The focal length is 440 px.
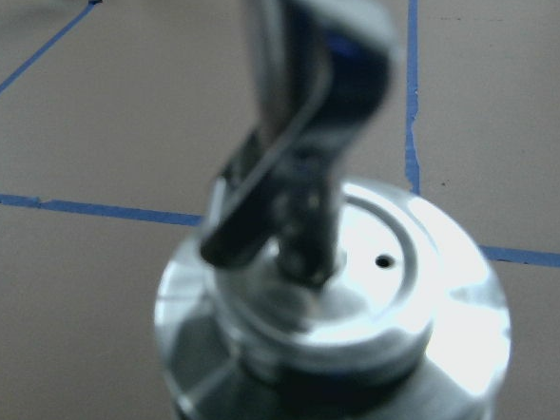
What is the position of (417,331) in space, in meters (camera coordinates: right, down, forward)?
(0.040, 0.035, 0.128)

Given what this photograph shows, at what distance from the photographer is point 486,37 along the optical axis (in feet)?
1.47

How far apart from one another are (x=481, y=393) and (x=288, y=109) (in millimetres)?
99

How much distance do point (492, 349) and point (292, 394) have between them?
6.5cm

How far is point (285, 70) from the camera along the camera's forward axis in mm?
105

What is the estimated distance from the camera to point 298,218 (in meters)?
0.12

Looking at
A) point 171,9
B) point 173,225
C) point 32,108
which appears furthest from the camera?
point 171,9

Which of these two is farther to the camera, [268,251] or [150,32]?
[150,32]

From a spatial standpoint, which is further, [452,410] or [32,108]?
[32,108]

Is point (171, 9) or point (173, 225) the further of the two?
point (171, 9)

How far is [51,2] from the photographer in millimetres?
580

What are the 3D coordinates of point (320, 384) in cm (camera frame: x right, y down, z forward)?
(1.2, 5.0, 12.6)

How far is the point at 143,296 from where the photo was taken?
10.24 inches

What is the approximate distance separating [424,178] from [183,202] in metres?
0.17

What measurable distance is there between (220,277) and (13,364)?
0.16 meters

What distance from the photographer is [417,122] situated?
14.18 inches

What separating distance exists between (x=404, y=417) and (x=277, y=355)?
4.0 centimetres

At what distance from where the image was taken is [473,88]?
38.7 cm

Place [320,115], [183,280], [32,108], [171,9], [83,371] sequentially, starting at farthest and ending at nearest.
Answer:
[171,9] → [32,108] → [83,371] → [183,280] → [320,115]

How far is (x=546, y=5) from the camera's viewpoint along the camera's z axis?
492mm

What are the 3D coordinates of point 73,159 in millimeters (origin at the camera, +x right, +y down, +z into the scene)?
(-166, -41, 353)

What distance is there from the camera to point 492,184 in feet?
1.01

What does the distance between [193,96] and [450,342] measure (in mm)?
334
